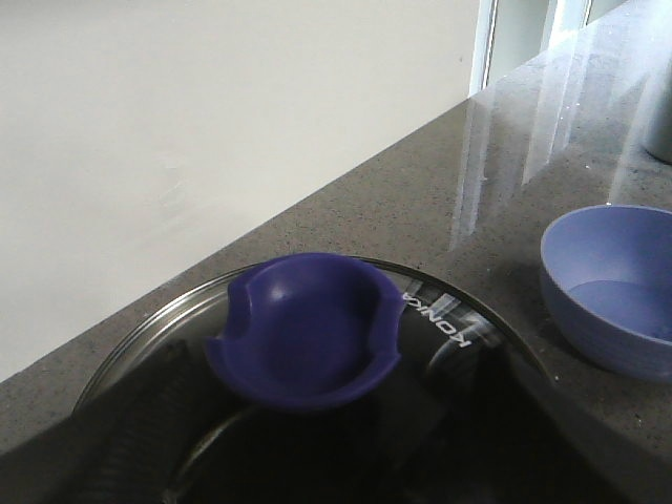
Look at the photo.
Input: Gripper's leading side when heading for the lid near (452, 336), camera view: right or left? Format: JSON
Output: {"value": "right"}
Input: Is the part of the bowl near (614, 285) lost if only the left half of the frame is kept? Format: JSON
Output: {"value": "yes"}
Input: Pushed sideways the short way to the frame's border, which border does the bowl near (614, 285) hit, left or right? Format: JSON
Output: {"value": "right"}
Input: In the camera image, if the gripper moves a little to the left, is it moving toward or away from the lid near (452, 336)? Format: JSON
Output: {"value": "away from"}
